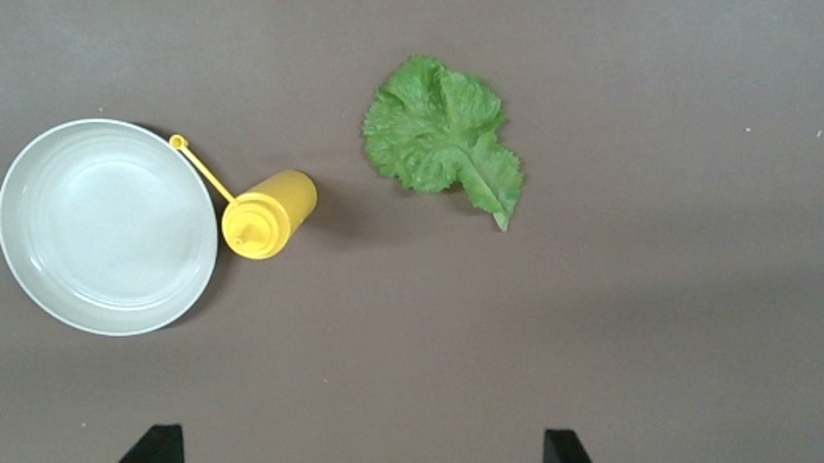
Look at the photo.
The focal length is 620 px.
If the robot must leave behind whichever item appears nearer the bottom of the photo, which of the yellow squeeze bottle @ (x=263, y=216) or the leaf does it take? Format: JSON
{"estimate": "the leaf"}
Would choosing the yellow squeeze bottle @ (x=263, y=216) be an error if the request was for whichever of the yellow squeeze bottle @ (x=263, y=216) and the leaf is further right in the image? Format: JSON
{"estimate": "yes"}
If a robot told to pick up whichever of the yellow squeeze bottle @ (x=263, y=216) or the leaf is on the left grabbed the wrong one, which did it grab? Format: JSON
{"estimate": "the leaf"}
